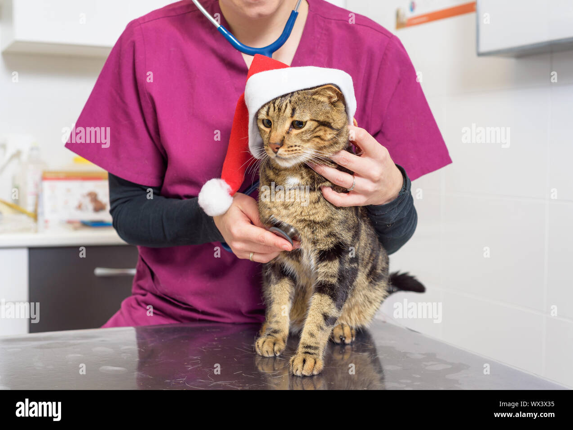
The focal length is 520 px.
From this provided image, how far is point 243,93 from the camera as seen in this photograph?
0.98 metres

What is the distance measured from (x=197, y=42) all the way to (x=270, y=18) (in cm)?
16

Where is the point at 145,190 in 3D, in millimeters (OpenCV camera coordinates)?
(-320, -55, 1183)

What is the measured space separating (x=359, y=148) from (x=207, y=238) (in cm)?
36

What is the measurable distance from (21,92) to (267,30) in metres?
1.63

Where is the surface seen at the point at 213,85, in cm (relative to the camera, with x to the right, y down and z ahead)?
(-15, -27, 110)

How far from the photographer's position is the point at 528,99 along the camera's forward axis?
159 centimetres

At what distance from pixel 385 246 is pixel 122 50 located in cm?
70

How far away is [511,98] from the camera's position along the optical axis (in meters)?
1.65

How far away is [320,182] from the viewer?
3.04ft

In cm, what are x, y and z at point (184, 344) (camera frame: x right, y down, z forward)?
(-20, 25, 100)

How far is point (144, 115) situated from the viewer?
1.12 meters

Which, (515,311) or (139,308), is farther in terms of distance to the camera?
(515,311)

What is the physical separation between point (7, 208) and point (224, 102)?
148cm

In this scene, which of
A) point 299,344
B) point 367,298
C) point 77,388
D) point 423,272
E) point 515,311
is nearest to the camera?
point 77,388

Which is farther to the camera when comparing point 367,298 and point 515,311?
point 515,311

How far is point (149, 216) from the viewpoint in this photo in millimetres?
1085

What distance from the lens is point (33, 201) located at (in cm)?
221

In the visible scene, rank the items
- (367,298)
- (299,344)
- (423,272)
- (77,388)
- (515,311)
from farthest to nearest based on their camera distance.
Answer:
(423,272), (515,311), (367,298), (299,344), (77,388)

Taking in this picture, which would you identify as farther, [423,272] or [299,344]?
[423,272]

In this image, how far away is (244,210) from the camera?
3.25ft

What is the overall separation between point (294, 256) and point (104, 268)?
4.06ft

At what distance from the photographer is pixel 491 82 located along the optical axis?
1.72 metres
